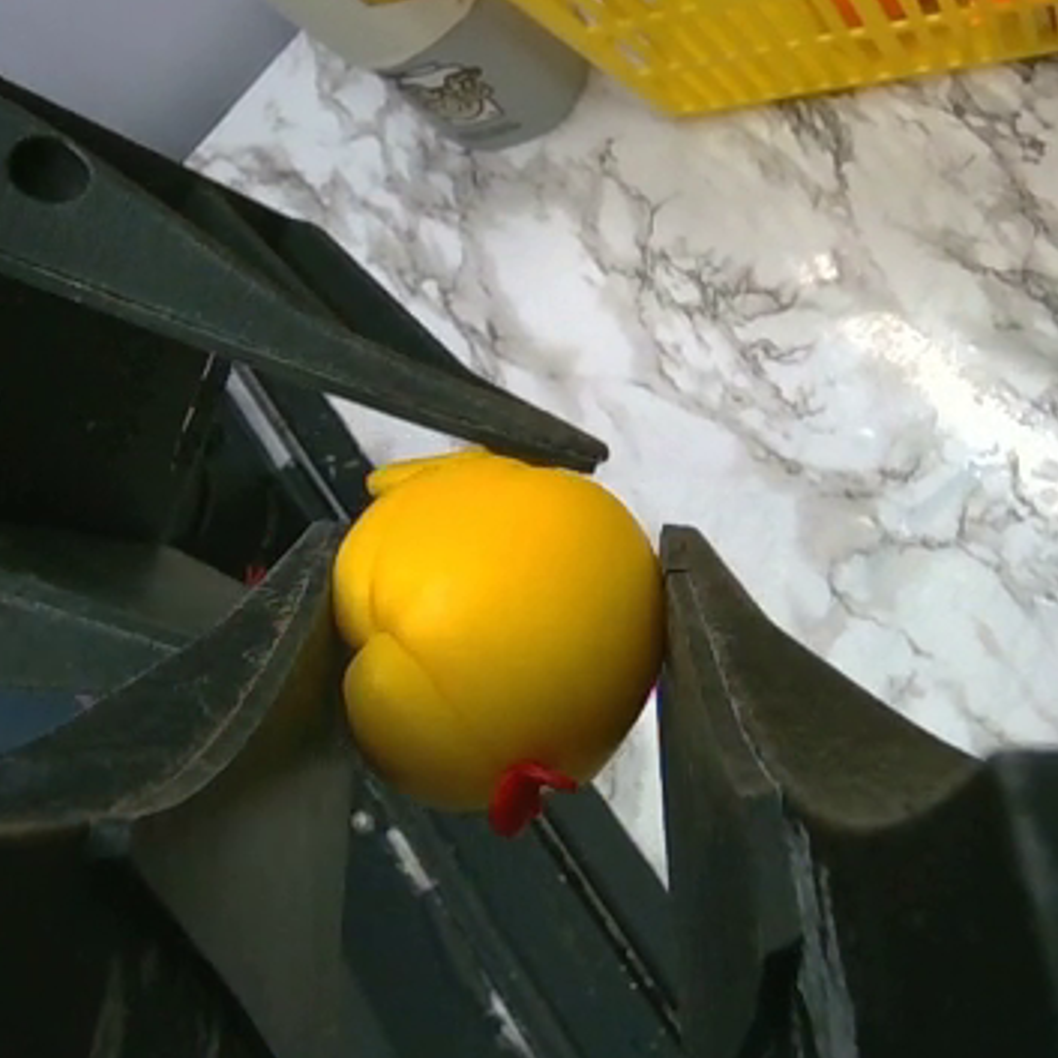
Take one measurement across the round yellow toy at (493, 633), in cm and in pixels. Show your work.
Physical size ≈ 3.7 cm
Opposite edges: (453, 811), (531, 467)
Apparent size = √((531 − 453)² + (811 − 467)²) = 353 px
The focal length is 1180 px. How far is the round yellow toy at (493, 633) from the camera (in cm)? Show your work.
Depth = focal length × physical size / apparent size = 1180 × 3.7 / 353 = 12.4 cm
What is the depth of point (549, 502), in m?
0.125
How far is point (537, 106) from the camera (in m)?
0.653
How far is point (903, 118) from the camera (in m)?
0.579
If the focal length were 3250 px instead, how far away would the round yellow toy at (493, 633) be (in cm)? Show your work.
Depth = focal length × physical size / apparent size = 3250 × 3.7 / 353 = 34.1 cm
